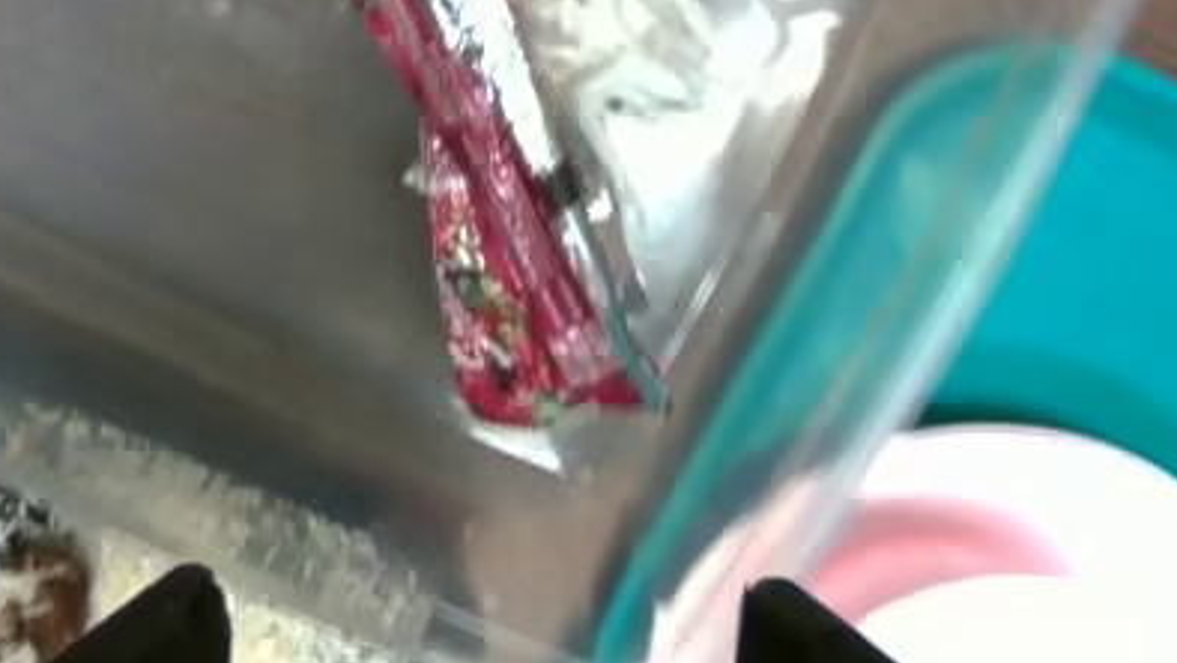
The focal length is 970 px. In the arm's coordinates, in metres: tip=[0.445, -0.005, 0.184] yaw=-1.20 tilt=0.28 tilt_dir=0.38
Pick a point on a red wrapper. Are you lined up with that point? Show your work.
Red wrapper: pixel (548, 359)
Going straight down, the gripper lands at: (485, 306)
Error right in the picture: about 0.016 m
Error up in the picture: about -0.014 m
Picture right, in the arm's axes = (cos(yaw), sin(yaw)) = (cos(-1.20), sin(-1.20)) = (0.362, -0.932)
Picture up, in the arm's axes = (-sin(yaw), cos(yaw)) = (0.932, 0.362)
Move = error right * picture right + error up * picture up = 0.016 * (0.362, -0.932) + (-0.014) * (0.932, 0.362) = (-0.007, -0.020) m
Target = tip + move = (0.445, -0.005) + (-0.007, -0.020) = (0.438, -0.025) m
Length of the move = sqrt((-0.007)^2 + (-0.020)^2) = 0.021 m
Lined up (within 0.02 m)? 0.021 >= 0.02, so no
